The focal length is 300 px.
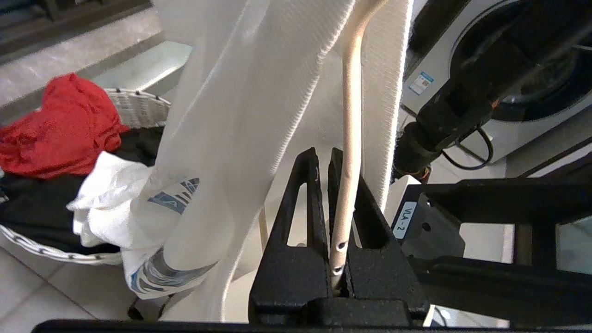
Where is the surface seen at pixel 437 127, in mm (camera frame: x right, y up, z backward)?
(236, 70, -499)

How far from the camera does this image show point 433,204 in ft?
0.850

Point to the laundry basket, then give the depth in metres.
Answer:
(138, 108), 0.699 metres

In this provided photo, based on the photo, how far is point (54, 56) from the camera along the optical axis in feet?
2.366

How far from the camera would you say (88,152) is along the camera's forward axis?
0.539 meters

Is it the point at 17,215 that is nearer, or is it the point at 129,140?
the point at 17,215

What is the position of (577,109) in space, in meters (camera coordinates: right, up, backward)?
(1.142, 0.244, -1.210)

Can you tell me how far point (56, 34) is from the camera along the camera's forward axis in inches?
28.48

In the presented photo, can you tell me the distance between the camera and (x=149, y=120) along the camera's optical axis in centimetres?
71.9

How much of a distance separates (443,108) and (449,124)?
2.8 centimetres

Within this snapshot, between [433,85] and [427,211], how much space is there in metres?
1.404

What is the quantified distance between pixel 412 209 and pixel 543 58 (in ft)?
0.986

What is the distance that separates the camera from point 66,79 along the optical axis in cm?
57.1

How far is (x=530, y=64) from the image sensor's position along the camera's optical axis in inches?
15.09

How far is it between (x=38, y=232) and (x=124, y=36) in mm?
590

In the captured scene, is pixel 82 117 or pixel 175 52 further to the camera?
pixel 175 52

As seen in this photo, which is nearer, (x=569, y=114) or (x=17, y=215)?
(x=17, y=215)

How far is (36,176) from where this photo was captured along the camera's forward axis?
1.716 feet
